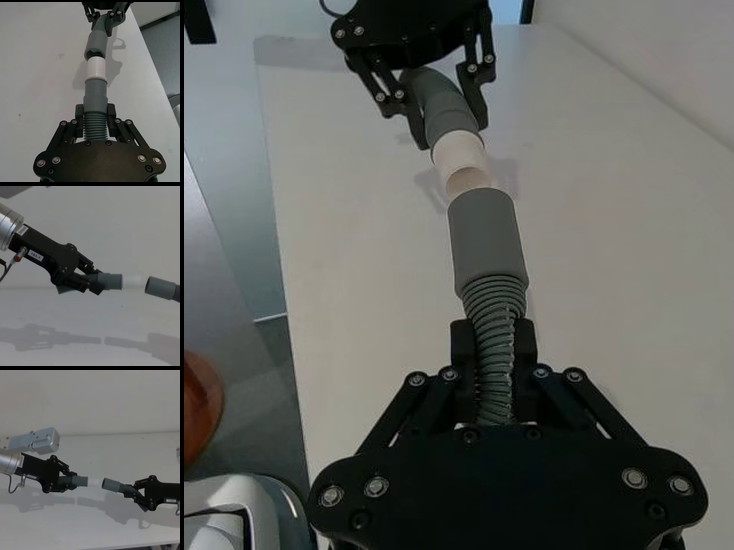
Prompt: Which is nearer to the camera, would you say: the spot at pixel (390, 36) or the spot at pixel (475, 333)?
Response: the spot at pixel (475, 333)

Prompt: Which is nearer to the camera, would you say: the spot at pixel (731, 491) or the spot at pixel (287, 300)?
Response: the spot at pixel (731, 491)

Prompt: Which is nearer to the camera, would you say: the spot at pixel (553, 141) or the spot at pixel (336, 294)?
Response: the spot at pixel (336, 294)

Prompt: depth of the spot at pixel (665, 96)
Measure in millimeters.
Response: 529 millimeters

